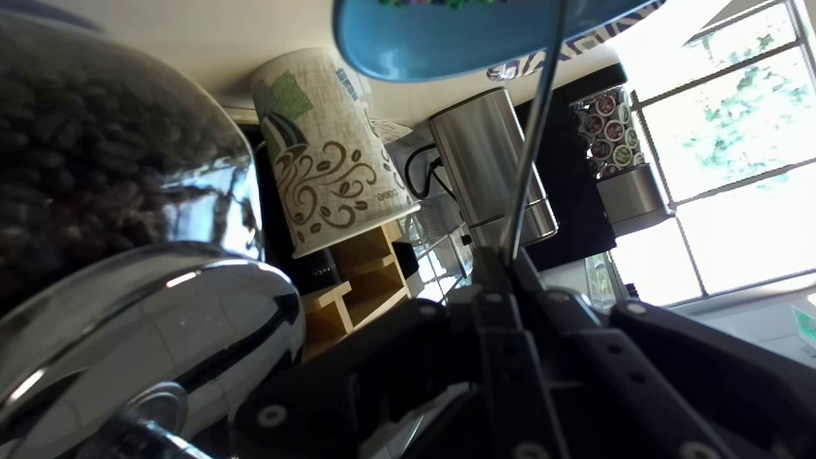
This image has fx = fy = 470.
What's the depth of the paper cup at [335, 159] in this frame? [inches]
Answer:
10.7
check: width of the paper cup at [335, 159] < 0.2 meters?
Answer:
Yep
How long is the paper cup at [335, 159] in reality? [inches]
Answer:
4.5
